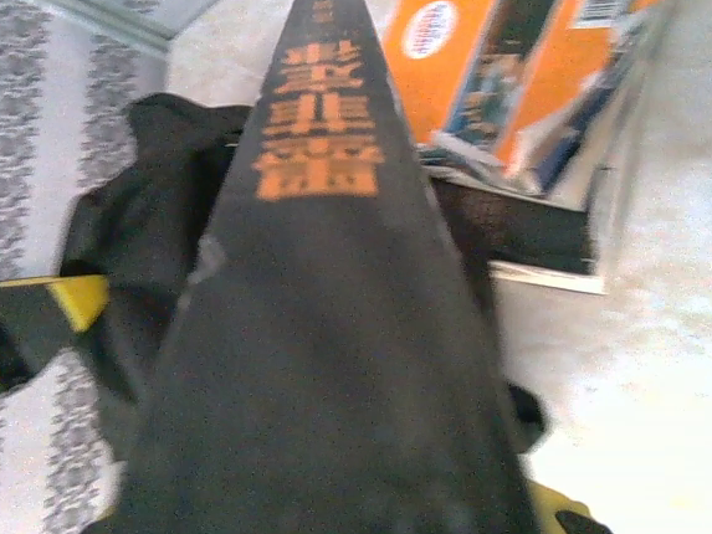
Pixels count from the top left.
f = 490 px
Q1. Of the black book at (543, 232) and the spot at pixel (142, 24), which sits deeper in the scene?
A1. the spot at pixel (142, 24)

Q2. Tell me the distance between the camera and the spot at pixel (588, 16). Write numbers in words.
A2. three hundred eight millimetres

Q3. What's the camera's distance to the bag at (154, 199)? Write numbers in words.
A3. three hundred nine millimetres

